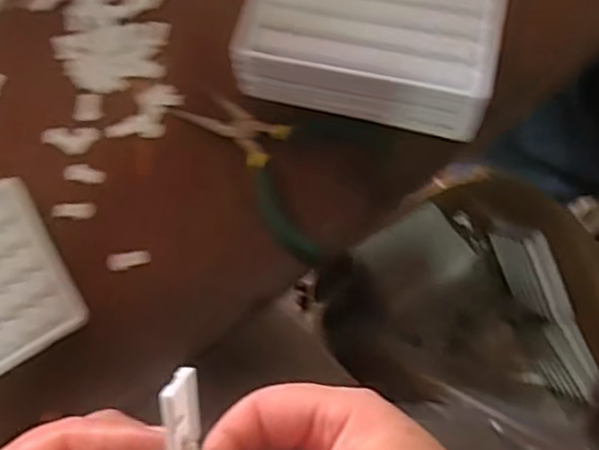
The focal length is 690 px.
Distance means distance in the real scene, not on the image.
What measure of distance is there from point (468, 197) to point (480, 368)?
276 mm

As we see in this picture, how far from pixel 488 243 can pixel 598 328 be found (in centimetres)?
17.1

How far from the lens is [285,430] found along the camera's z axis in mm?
251

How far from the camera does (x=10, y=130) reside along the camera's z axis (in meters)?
0.404

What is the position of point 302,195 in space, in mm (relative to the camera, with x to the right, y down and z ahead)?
(1, -17, 386)

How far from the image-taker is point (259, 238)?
1.246 feet

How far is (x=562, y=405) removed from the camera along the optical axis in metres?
0.947

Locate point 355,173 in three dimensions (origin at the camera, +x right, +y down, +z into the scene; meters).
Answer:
(0.032, -0.030, 0.397)

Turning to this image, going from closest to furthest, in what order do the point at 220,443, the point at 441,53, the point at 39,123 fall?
the point at 220,443 < the point at 441,53 < the point at 39,123

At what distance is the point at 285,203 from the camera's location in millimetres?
383

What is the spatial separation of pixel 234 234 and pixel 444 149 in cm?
13.2

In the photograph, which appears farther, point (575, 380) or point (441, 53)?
point (575, 380)

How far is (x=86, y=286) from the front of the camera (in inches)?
14.53

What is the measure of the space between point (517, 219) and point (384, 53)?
590 mm

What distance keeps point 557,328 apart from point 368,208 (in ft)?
2.096

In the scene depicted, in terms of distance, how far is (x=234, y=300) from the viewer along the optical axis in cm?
37.9

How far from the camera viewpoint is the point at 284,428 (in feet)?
0.824

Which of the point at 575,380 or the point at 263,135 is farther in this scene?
the point at 575,380

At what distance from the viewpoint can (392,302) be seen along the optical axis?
0.881m

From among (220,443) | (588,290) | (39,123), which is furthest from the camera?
(588,290)

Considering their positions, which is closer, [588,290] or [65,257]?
[65,257]

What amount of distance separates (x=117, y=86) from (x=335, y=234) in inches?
6.25

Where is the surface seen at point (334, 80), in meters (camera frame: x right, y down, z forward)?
(0.019, -0.078, 0.373)
